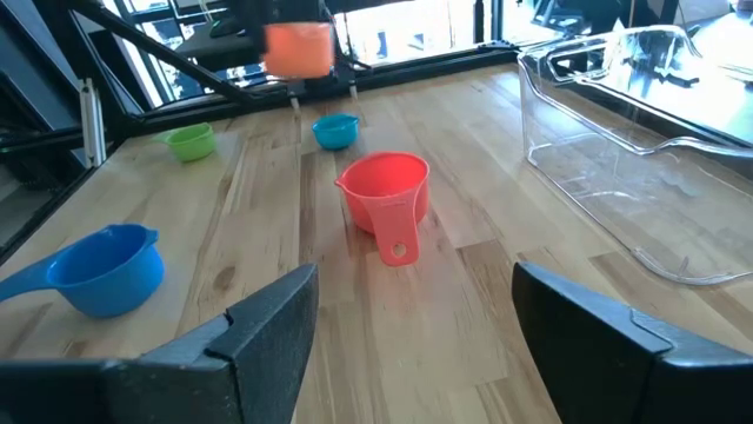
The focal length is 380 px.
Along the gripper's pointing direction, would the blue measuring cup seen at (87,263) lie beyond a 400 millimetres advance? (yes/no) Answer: no
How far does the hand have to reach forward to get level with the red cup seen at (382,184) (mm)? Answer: The red cup seen at (382,184): 268 millimetres.
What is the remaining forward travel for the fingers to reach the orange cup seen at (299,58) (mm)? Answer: About 335 millimetres along the axis.
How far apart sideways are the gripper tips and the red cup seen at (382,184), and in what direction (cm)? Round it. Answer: 1 centimetre left to line up with the red cup seen at (382,184).
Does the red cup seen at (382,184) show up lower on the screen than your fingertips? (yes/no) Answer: No.
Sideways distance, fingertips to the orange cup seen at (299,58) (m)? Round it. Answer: Close to 0.10 metres left.
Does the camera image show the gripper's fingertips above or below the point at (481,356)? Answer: In the camera image, the gripper's fingertips are above the point at (481,356).
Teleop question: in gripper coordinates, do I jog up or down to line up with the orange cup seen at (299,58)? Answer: For pointing at the orange cup seen at (299,58), the required vertical shift in the gripper frame is up.
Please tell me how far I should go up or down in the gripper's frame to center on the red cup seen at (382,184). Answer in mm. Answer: The TCP, moving up or down in the gripper's frame to center on the red cup seen at (382,184), needs to go 50 millimetres down.
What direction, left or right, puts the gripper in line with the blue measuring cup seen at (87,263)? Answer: Easy: left.
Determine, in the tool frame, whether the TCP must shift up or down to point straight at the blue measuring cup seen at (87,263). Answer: In the gripper frame, pointing straight at the blue measuring cup seen at (87,263) requires the gripper to move down.
